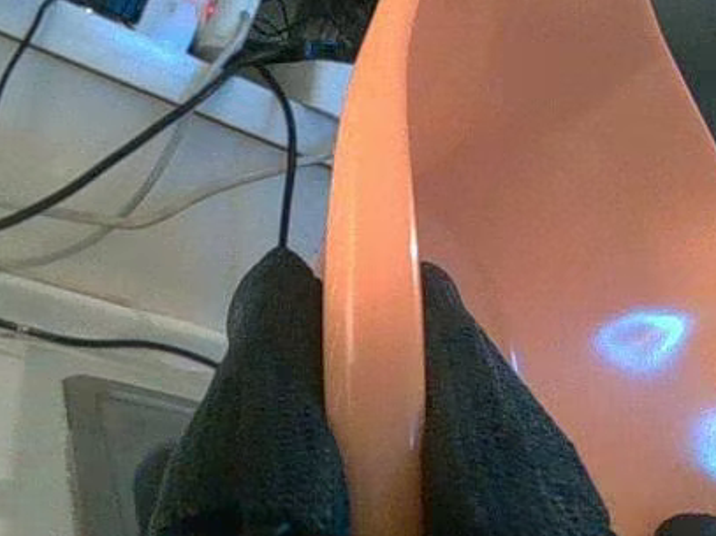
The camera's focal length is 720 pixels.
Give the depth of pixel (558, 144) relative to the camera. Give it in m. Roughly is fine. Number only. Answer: 0.20
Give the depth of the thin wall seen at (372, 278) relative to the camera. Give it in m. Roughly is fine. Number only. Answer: 0.07
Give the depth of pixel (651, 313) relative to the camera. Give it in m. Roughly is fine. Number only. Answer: 0.22
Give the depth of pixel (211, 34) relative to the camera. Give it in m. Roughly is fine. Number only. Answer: 0.53
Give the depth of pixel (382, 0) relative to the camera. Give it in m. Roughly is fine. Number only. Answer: 0.09
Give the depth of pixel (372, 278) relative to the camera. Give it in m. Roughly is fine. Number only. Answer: 0.07
